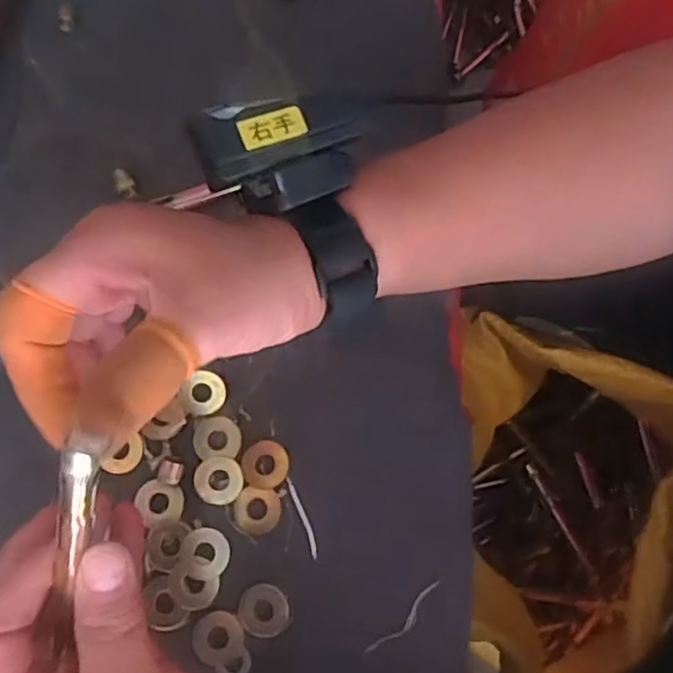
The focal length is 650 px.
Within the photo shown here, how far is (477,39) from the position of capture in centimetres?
92.6

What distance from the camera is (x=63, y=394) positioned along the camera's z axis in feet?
0.726

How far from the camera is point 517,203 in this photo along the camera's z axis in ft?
0.901

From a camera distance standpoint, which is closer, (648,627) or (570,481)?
(648,627)

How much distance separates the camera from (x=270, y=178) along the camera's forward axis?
0.793 feet

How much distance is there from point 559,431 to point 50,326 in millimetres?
476

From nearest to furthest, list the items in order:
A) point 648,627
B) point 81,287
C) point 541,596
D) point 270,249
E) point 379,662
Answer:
1. point 81,287
2. point 270,249
3. point 379,662
4. point 648,627
5. point 541,596

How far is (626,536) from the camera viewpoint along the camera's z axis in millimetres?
576

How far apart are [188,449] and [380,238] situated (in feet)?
0.516

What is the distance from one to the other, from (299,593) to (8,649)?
13.5 cm

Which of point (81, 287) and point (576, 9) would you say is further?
point (576, 9)

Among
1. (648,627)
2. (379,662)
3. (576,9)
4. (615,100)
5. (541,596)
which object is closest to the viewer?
(615,100)

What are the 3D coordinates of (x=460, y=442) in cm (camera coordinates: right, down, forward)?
(6.5, 5.6, 34.3)

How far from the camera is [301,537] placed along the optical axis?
0.321 meters

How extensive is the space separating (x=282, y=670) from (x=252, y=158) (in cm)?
23.6

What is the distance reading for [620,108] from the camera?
27.8cm

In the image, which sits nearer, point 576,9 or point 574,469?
point 576,9

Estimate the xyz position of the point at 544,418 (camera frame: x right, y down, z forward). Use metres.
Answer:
(0.184, 0.072, 0.578)

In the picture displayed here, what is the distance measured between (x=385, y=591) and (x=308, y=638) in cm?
4.3

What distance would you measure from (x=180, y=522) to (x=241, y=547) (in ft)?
0.109

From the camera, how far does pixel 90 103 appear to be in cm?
39.9

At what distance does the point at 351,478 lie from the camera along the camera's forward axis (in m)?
0.333

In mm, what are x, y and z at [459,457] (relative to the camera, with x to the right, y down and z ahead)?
(64, 63, 341)
